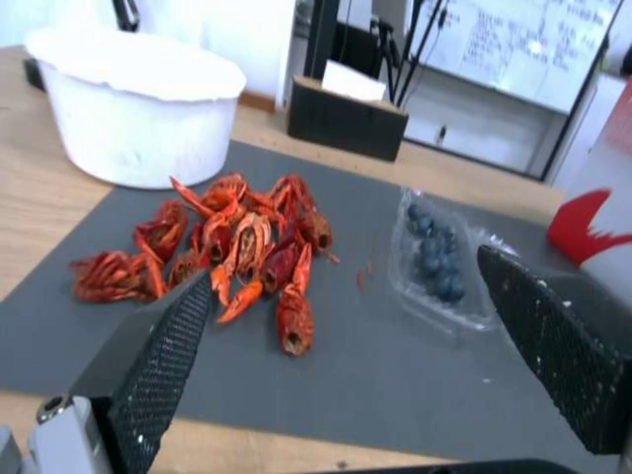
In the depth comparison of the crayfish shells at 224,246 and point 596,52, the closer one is the crayfish shells at 224,246.
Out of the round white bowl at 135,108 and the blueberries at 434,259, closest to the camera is the round white bowl.
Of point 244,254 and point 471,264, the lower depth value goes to point 244,254.
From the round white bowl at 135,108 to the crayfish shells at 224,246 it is 0.150 meters.
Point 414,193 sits 0.605 meters from the camera.
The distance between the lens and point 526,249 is 0.560 meters.
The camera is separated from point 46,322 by 0.220 meters.
